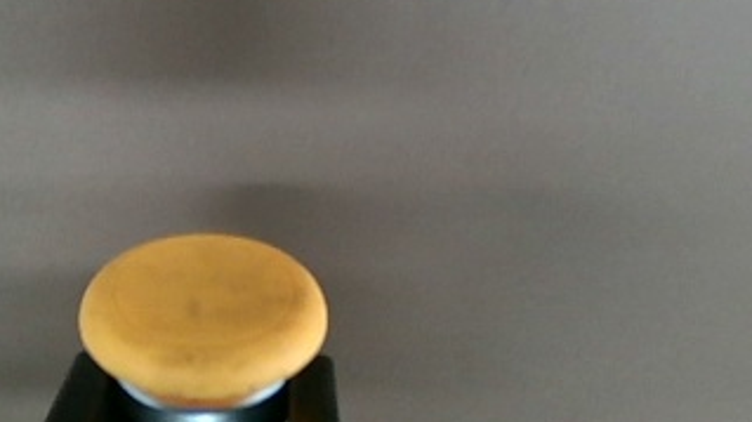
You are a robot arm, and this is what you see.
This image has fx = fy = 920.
Query: Estimate the button at column 196, row 319's real width, not how big it looks in the image. In millimeters, please. Reply in plain English.
Result: Probably around 38 mm.
